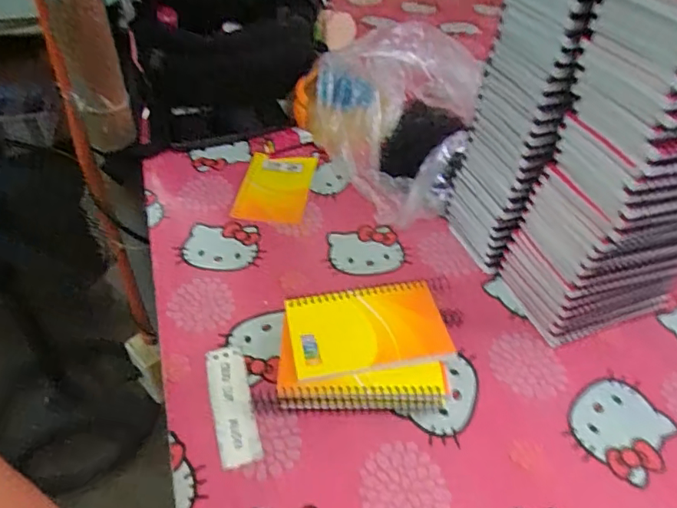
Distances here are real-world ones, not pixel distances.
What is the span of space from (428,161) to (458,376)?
0.228 meters

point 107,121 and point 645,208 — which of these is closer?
point 645,208

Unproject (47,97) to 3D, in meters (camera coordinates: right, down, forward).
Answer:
(-0.870, -0.470, 1.570)

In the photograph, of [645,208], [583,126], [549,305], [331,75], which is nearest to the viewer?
[645,208]

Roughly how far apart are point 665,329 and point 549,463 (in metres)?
0.193

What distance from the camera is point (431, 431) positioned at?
1.349 feet

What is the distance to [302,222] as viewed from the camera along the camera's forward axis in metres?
0.585

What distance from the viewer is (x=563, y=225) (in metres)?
0.438

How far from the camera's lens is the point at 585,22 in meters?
0.379

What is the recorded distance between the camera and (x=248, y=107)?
79.2cm

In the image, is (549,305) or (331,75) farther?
(331,75)

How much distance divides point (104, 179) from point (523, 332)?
0.554 m

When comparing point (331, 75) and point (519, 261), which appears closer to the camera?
point (519, 261)

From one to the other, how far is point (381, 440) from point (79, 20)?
53.1 centimetres

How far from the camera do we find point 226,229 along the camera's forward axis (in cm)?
57.7

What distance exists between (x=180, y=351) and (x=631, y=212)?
0.376 meters

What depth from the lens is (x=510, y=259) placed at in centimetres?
50.6

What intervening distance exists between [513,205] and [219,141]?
0.395 meters

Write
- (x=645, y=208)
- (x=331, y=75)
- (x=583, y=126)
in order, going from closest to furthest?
1. (x=645, y=208)
2. (x=583, y=126)
3. (x=331, y=75)

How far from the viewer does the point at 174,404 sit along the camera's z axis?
0.425 meters

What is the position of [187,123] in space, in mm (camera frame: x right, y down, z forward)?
(-213, -184, 741)

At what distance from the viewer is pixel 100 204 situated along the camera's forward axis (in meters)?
0.751

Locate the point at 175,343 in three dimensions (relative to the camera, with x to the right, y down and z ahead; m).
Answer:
(-0.146, 0.080, 0.470)
